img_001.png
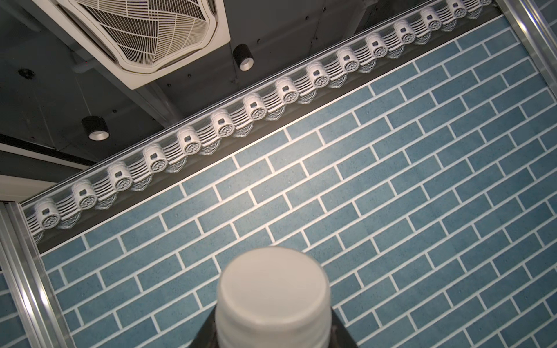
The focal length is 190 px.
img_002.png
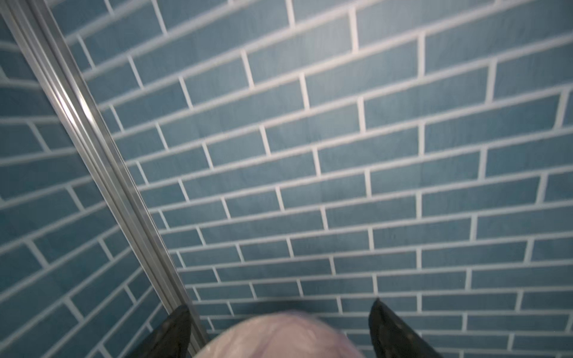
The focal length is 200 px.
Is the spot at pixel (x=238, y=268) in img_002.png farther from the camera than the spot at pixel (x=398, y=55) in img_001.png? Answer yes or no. no
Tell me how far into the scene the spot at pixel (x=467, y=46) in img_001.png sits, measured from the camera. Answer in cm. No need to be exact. about 47 cm
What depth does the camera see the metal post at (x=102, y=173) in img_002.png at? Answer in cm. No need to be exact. about 31 cm
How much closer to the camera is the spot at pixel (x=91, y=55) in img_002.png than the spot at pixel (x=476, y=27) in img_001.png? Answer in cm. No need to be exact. 19 cm
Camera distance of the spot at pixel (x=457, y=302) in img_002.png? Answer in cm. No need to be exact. about 31 cm
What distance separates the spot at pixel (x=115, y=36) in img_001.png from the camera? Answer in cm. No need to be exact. about 123 cm
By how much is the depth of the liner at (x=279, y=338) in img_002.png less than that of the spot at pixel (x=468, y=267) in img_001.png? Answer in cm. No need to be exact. 12 cm
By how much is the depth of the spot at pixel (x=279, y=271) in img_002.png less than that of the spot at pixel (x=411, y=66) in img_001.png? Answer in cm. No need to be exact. 10 cm
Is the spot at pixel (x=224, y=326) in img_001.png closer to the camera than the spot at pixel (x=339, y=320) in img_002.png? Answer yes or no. yes
